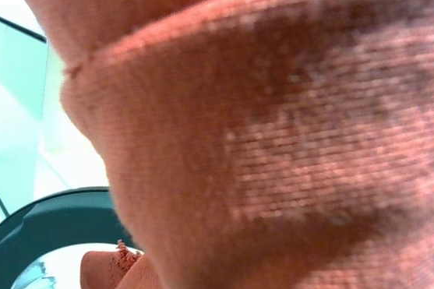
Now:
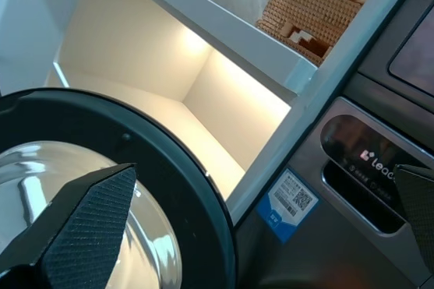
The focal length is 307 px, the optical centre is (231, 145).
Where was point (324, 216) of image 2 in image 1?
hidden
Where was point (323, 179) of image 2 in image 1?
hidden
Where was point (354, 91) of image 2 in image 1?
hidden
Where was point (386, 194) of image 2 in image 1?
hidden
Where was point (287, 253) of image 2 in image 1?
hidden
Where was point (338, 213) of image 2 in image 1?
hidden
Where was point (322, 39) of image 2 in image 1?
hidden
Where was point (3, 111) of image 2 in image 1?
[10, 236]
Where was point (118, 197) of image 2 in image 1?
on the gripper
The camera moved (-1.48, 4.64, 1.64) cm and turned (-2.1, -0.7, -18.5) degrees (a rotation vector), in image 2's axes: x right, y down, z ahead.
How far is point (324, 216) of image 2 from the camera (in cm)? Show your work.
Match in image 1: hidden, so can't triangulate
Depth ≈ 34.8 cm
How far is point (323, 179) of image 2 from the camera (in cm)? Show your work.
Match in image 1: hidden, so can't triangulate
Depth ≈ 35.7 cm
